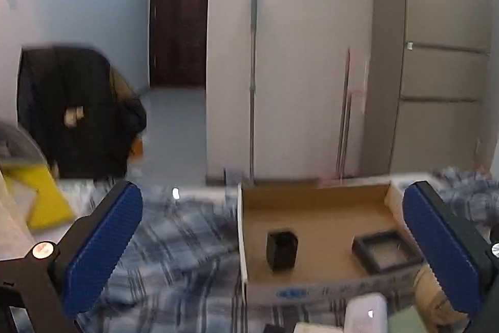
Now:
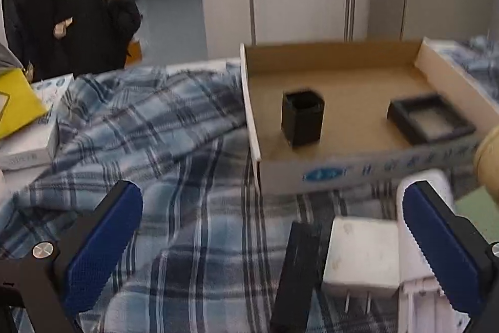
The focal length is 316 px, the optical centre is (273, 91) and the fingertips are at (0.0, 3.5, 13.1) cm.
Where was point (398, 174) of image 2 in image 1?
[350, 294]
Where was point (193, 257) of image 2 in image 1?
out of view
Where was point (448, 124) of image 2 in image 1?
[402, 253]
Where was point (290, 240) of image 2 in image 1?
out of view
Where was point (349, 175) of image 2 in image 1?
[312, 295]
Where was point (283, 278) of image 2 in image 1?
out of view
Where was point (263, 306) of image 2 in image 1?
out of view
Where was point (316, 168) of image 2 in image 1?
[287, 289]
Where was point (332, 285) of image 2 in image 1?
out of view
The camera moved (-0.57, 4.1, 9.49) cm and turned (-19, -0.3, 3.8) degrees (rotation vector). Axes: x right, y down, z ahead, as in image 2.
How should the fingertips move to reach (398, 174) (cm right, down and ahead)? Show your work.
Match in image 1: (350, 294)
Lens distortion: too large to triangulate
Depth ≈ 22.9 cm
Right of the camera ≈ 9.8 cm
Down from the camera ≈ 6.5 cm
Offset = (right, down, depth) - fingertips = (9.8, 6.5, 22.9) - (0.0, 3.5, 13.1) = (9.8, 3.0, 9.8) cm
If I closed now, would that point be between the fingertips? no
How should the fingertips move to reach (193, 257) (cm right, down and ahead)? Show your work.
Match in image 1: out of view, so can't triangulate
Depth ≈ 17.4 cm
Right of the camera ≈ -5.0 cm
Down from the camera ≈ 10.4 cm
Offset = (right, down, depth) - fingertips = (-5.0, 10.4, 17.4) - (0.0, 3.5, 13.1) = (-5.0, 6.9, 4.3) cm
If I closed now, would that point be between the fingertips? no
